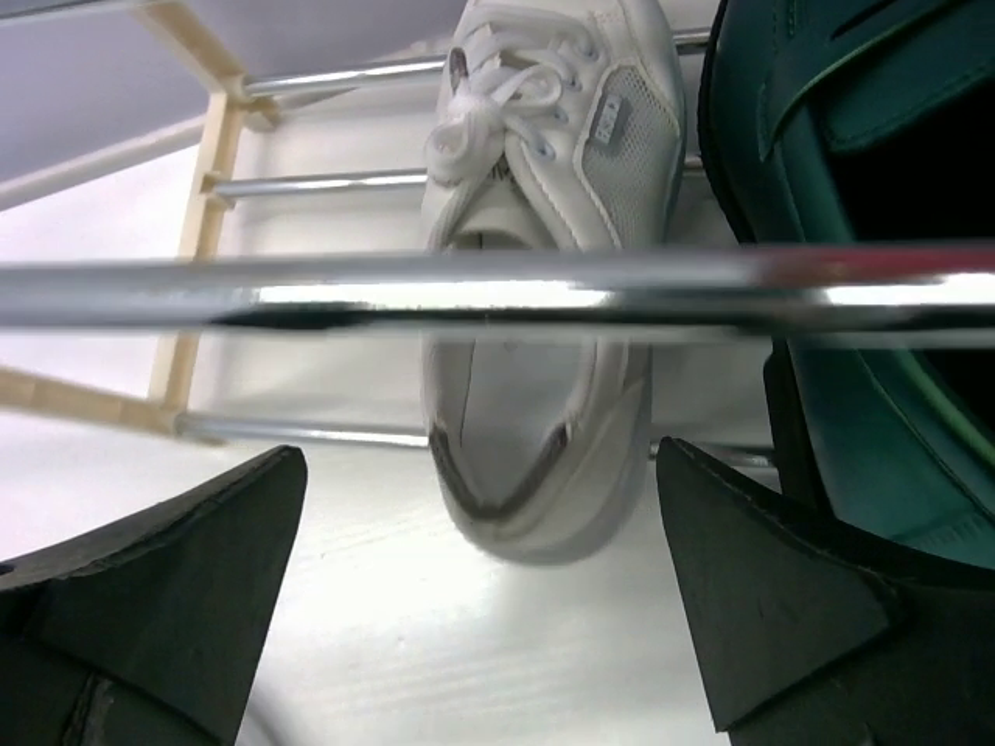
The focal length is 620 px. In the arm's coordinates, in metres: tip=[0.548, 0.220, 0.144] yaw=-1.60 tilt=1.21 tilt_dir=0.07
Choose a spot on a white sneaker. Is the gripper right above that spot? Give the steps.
White sneaker: pixel (554, 148)
Spot straight below the gripper: (479, 456)
Offset right in the image: about 0.021 m
Offset up in the image: about 0.087 m
Image right, in the arm's axes = (cos(yaw), sin(yaw)) = (cos(-1.60), sin(-1.60)) = (-0.029, -1.000)
Image up, in the arm's axes = (-sin(yaw), cos(yaw)) = (1.000, -0.029)
Move = offset right * image right + offset up * image up = 0.021 * (-0.029, -1.000) + 0.087 * (1.000, -0.029) = (0.086, -0.024) m
Goal = tip + move = (0.548, 0.220) + (0.086, -0.024) = (0.634, 0.196) m
Length of the move = sqrt(0.086^2 + (-0.024)^2) = 0.089 m
Lined up (within 0.02 m)? 0.089 >= 0.02, so no
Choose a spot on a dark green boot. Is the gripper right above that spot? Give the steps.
Dark green boot: pixel (844, 112)
Spot straight below the gripper: (479, 456)
Offset right in the image: about 0.097 m
Offset up in the image: about 0.084 m
Image right, in the arm's axes = (cos(yaw), sin(yaw)) = (cos(-1.60), sin(-1.60)) = (-0.029, -1.000)
Image up, in the arm's axes = (-sin(yaw), cos(yaw)) = (1.000, -0.029)
Move = offset right * image right + offset up * image up = 0.097 * (-0.029, -1.000) + 0.084 * (1.000, -0.029) = (0.081, -0.099) m
Goal = tip + move = (0.548, 0.220) + (0.081, -0.099) = (0.629, 0.121) m
Length of the move = sqrt(0.081^2 + (-0.099)^2) = 0.128 m
Lined up (within 0.02 m)? 0.128 >= 0.02, so no
